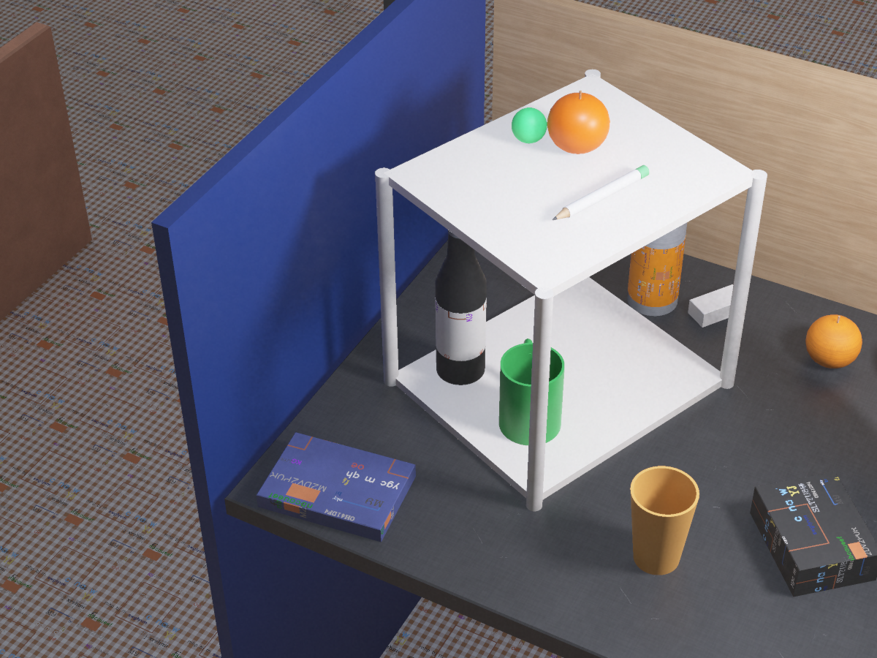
Input: Depth to the cup located at x=661, y=530, please. Tell me briefly.
Output: That's 1.65 meters.
Input: Could you check if the bottle located at x=460, y=315 is closer to the camera than 4 meters?
Output: Yes
Input: How far from the camera would you say the spot at x=660, y=541 is? Tell me briefly.
Output: Close to 1.67 meters.
Input: Give me the direct distance from the bottle located at x=460, y=315 to the ball located at x=529, y=125. Tell me briefly.
Output: Looks like 0.24 meters.
Input: Is the gap between the camera and the box located at x=815, y=534 smaller than 0.7 meters?
Output: No
